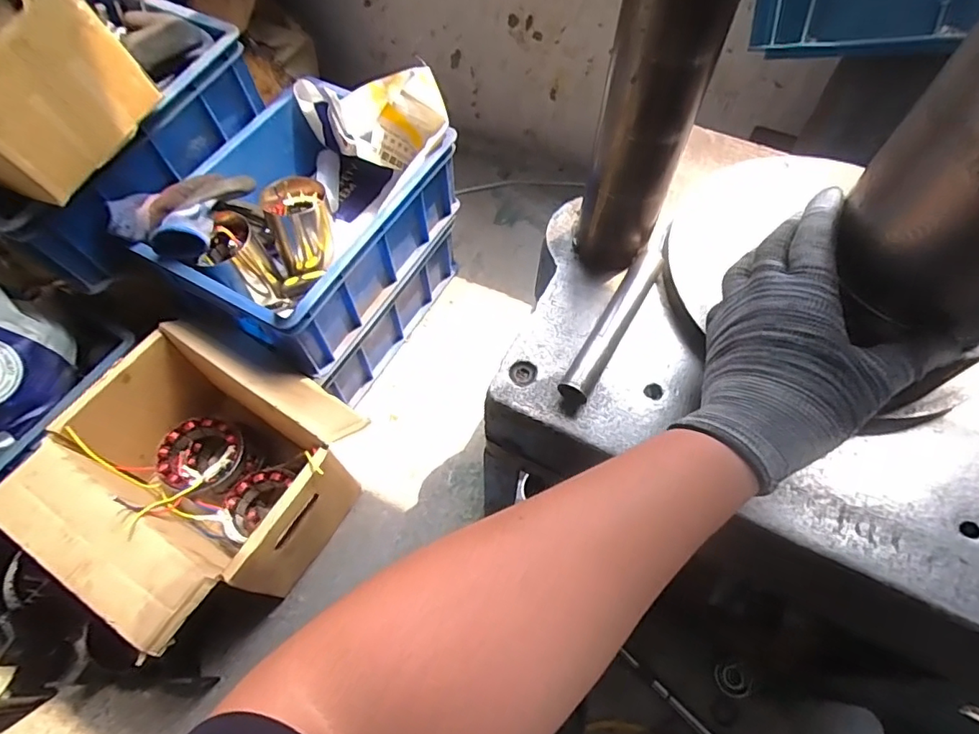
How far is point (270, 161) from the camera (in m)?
0.727
